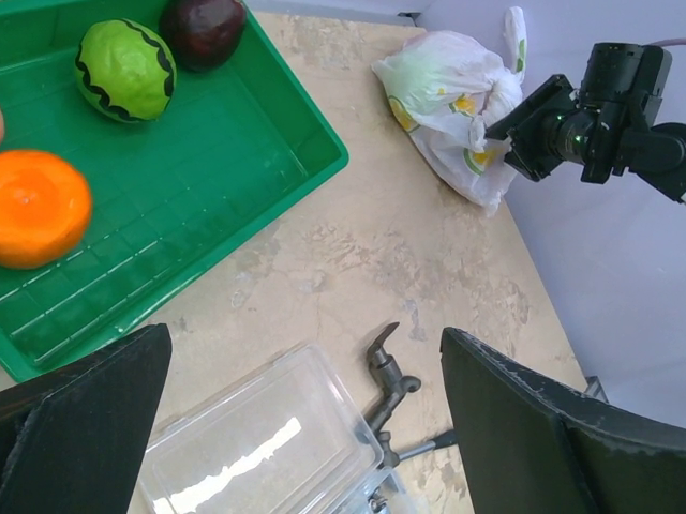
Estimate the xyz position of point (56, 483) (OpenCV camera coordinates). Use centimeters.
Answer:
(-5.3, 4.2, 8.2)

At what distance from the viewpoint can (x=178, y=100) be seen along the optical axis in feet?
1.514

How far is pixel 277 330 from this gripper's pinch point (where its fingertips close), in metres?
0.317

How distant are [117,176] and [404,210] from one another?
374 mm

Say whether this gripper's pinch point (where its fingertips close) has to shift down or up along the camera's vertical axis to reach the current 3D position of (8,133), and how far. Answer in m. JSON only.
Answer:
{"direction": "up", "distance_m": 0.123}

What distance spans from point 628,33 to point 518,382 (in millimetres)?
765

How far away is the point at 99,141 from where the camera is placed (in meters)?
0.398

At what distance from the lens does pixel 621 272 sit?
2.476 feet

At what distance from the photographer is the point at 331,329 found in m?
0.500

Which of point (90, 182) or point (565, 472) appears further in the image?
point (90, 182)

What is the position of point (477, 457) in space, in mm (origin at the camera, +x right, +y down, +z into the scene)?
(33, 49, 112)

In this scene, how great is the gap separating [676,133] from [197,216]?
0.451m

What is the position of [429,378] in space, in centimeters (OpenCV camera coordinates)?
(10.6, 15.1, 57.2)

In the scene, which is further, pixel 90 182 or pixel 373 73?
pixel 373 73

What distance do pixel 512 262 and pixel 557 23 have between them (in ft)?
1.249

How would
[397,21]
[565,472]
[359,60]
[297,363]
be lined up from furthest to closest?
[397,21] > [359,60] > [297,363] > [565,472]

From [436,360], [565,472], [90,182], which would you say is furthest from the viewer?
[436,360]

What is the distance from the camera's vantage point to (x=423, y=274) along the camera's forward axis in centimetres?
62.4

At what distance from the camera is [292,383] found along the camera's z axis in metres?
0.449

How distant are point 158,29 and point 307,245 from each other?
10.36 inches

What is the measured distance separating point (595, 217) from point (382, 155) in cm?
38.2

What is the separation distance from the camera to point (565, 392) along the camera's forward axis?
3.64 inches

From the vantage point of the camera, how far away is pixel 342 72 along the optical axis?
0.647m

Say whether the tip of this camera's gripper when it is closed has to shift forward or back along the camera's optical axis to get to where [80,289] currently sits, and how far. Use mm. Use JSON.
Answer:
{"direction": "forward", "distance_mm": 205}

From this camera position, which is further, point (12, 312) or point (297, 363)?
point (297, 363)

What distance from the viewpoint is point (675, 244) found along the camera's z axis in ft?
2.286

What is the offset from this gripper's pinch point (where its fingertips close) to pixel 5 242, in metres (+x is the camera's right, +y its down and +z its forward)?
(-0.205, -0.035, 0.139)
